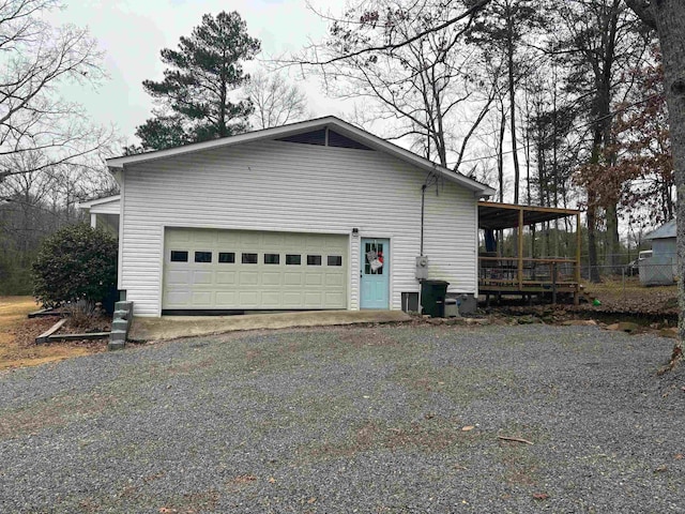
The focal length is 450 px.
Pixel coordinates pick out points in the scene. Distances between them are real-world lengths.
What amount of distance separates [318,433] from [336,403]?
801 millimetres

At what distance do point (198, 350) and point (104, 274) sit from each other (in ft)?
15.3

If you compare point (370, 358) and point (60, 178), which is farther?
point (60, 178)

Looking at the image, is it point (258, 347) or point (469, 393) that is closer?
point (469, 393)

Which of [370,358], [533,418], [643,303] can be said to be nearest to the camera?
[533,418]

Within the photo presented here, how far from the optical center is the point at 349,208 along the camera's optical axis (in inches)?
447

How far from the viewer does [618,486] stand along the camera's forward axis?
2631mm

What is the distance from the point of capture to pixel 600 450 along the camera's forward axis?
125 inches

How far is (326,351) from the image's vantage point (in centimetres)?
694

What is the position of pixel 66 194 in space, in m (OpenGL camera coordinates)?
(-18.82, 4.28, -30.55)

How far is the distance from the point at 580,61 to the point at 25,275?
26195mm

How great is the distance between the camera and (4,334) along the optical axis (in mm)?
9891

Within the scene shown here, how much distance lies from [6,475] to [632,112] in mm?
15760

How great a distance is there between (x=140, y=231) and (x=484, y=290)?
29.9 ft

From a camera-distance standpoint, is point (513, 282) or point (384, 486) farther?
point (513, 282)

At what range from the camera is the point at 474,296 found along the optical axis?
477 inches

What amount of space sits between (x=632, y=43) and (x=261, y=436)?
59.4 ft

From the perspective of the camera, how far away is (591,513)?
2.36 m

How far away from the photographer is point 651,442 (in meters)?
3.27

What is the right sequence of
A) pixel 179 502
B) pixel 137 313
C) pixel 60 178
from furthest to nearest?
pixel 60 178 → pixel 137 313 → pixel 179 502

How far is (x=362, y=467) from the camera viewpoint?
3.02m

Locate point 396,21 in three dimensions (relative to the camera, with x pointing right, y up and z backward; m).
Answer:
(0.96, 4.19, -7.98)

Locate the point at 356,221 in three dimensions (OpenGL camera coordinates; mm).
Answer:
(368, 913, -11391)
